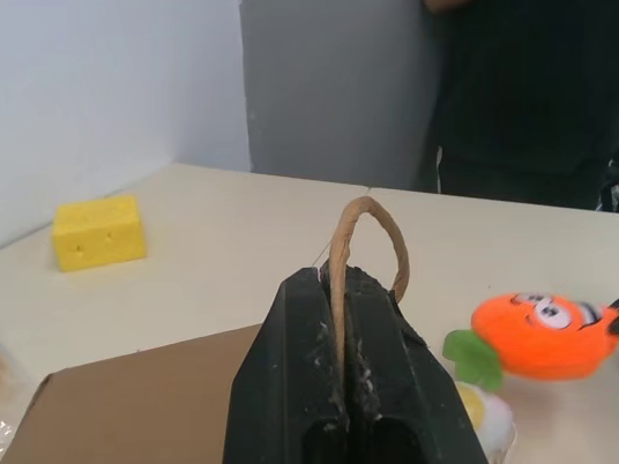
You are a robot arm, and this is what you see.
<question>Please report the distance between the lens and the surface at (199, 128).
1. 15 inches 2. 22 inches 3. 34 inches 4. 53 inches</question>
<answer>3</answer>
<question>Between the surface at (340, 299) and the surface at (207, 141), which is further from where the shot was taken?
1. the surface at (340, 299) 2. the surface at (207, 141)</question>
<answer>2</answer>
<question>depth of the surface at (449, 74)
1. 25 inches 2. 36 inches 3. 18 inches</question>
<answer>2</answer>
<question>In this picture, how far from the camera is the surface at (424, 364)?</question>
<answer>3 inches</answer>
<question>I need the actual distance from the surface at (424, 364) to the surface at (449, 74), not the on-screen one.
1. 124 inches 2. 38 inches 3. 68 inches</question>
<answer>2</answer>
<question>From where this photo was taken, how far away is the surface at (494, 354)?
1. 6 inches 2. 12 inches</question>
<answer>2</answer>
